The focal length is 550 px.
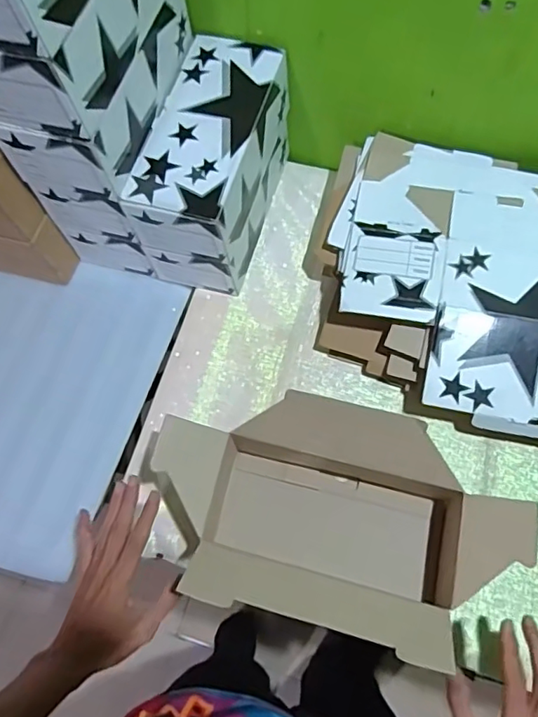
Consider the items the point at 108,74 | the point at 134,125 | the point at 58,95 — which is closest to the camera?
the point at 58,95

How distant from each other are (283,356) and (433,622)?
373 millimetres

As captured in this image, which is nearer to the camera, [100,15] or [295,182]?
[100,15]

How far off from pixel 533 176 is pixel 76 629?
0.75 metres

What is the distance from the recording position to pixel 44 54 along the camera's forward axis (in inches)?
17.92

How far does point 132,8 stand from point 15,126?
0.17 metres

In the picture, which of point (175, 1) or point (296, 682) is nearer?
point (175, 1)

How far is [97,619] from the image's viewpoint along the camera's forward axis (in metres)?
0.53

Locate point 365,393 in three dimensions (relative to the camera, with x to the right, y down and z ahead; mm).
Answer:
(131, 47, 737)

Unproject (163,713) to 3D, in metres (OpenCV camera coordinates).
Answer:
(-0.099, 0.333, 0.520)

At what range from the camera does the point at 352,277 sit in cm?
67.8

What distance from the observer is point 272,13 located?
2.185 ft

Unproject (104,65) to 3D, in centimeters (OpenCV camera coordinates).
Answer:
(-16.0, -28.5, 53.7)

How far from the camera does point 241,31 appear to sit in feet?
2.27

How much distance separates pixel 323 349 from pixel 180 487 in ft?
0.89

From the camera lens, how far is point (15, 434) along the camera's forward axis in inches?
28.93

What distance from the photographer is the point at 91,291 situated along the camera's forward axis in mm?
806

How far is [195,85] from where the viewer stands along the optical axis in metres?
0.69

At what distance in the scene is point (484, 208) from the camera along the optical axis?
0.69 meters

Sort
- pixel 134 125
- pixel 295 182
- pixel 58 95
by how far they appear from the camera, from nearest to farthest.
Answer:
pixel 58 95 < pixel 134 125 < pixel 295 182

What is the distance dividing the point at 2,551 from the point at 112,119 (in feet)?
1.77

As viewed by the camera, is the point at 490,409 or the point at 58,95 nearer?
the point at 58,95

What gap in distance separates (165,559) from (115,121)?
511 mm
